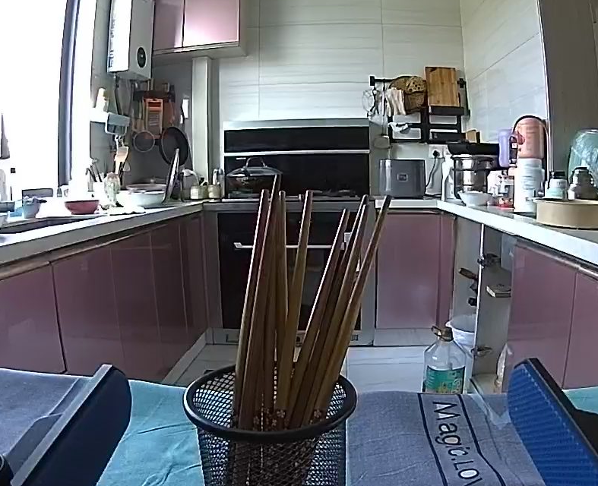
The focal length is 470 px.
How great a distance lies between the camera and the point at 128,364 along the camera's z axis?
146.2 cm

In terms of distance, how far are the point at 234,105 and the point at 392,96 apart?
0.959 meters

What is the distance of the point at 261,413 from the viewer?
23.6 cm

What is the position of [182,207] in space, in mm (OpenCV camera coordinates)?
(-521, -157, 2042)

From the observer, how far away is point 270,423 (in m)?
0.232

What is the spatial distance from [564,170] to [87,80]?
7.275ft

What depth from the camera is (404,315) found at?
7.631 ft

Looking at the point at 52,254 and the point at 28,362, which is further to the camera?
the point at 52,254

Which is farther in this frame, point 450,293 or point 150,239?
point 450,293

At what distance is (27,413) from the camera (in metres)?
0.330

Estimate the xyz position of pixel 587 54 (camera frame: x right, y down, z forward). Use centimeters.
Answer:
(110.5, -72.8, 143.6)

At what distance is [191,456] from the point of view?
0.300 metres

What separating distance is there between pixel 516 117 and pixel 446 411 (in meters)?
1.836

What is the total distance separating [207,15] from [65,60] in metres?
0.860

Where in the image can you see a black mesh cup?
(273,474)

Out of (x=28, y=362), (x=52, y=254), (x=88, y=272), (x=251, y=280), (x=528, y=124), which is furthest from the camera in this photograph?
(x=528, y=124)

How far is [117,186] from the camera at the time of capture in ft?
7.109

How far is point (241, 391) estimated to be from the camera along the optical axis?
0.784 feet
